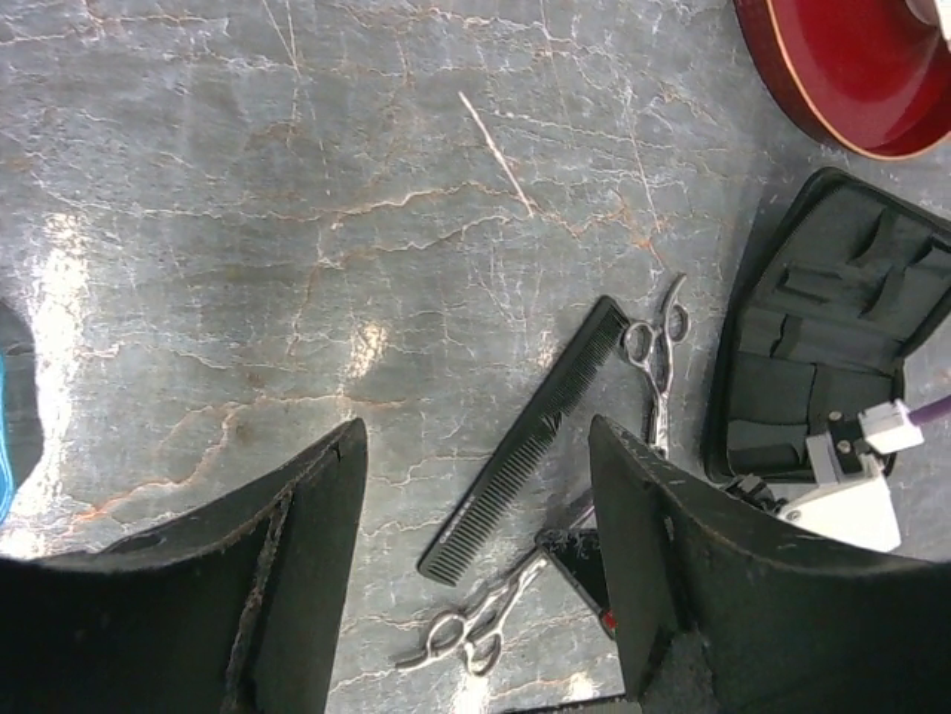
**Question:** gripper to the long flat black comb at (520, 448): go left or go right?
**Answer:** Right

**Question:** Along the approach direction, how far must the gripper still advance to reach the long flat black comb at (520, 448)?
**Answer:** Approximately 87 mm

**Question:** How much more forward travel do the fingers need to be level with the black case at (832, 359)?
**Answer:** Approximately 196 mm

**Question:** Relative to my gripper, is the black case at (832, 359) on the left or the right?
**Answer:** Right

